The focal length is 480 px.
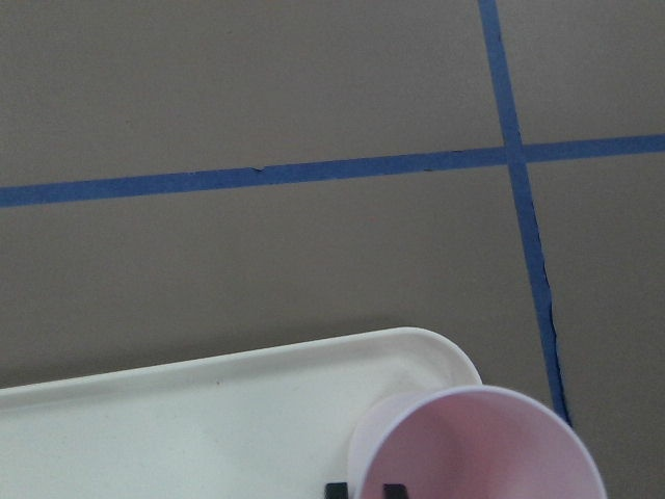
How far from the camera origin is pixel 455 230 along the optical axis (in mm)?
242

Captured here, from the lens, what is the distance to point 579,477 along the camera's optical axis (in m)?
0.18

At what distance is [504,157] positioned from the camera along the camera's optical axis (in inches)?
9.88

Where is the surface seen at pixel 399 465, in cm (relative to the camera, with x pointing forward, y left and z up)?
(22.0, -3.0, -9.7)

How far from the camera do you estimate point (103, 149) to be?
9.27 inches

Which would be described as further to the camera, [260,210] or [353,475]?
[260,210]

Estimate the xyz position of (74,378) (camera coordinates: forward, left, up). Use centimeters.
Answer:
(21.0, 11.3, -5.5)

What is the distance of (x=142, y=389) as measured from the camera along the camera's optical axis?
21.6cm

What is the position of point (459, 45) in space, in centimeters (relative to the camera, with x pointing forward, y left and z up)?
(26.0, -6.8, 11.1)

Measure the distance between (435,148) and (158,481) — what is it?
20.5 cm

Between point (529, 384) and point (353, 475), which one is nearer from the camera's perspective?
point (353, 475)

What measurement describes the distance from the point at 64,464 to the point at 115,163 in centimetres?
13.8

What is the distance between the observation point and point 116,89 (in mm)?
241

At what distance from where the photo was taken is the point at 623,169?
25.5 cm

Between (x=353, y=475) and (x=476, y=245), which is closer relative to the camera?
(x=353, y=475)

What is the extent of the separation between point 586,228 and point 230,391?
19.4 cm

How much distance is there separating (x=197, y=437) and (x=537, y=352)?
164 mm

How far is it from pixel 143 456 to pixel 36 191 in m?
0.13

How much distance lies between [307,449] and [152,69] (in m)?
0.20

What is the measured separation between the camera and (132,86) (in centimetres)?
24.2

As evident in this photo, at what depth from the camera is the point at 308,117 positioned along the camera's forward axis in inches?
9.69
